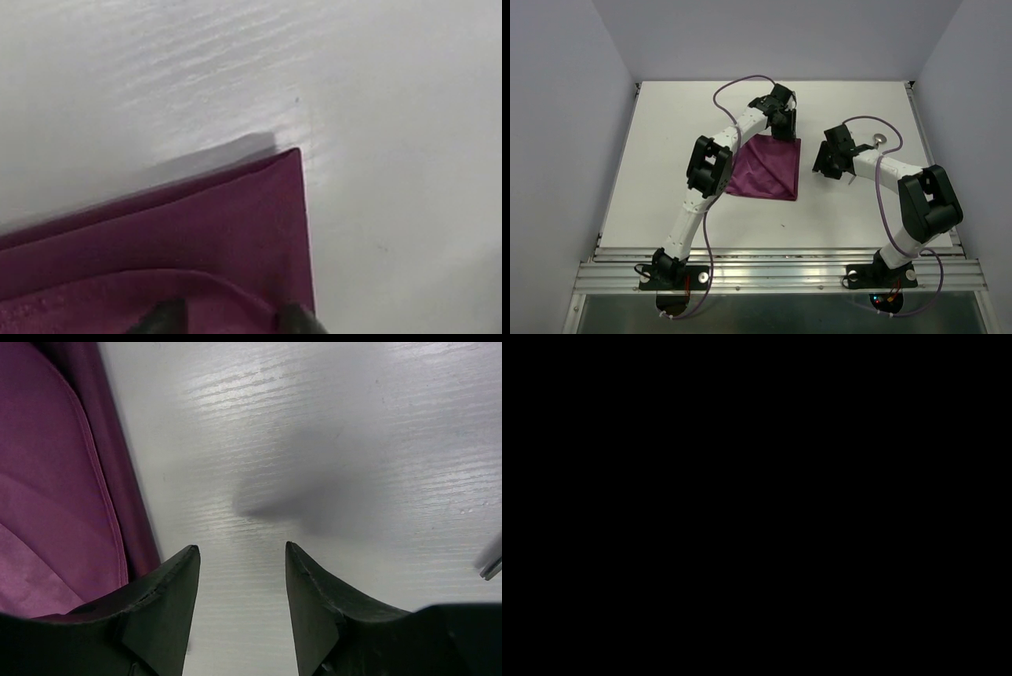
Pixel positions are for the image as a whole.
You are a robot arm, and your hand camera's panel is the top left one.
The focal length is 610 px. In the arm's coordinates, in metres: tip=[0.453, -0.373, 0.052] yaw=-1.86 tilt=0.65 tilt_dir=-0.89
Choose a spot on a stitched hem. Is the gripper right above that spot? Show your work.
Stitched hem: at (219, 286)
Going straight down, the gripper lands at: (197, 272)
Gap right in the image ≈ 0.006 m
Gap up in the image ≈ -0.006 m
Image right, in the arm's axes = (cos(yaw), sin(yaw)) = (cos(-1.86), sin(-1.86)) = (-0.285, -0.958)
Image up, in the arm's axes = (-sin(yaw), cos(yaw)) = (0.958, -0.285)
Move = gap right × image right + gap up × image up = 0.006 × (-0.285, -0.958) + (-0.006) × (0.958, -0.285) = (-0.007, -0.004) m
Goal = tip + move = (0.453, -0.373) + (-0.007, -0.004) = (0.446, -0.377) m
Length of the move = √((-0.007)² + (-0.004)²) = 0.008 m
Lined up (within 0.02 m)? 0.008 < 0.02, so yes
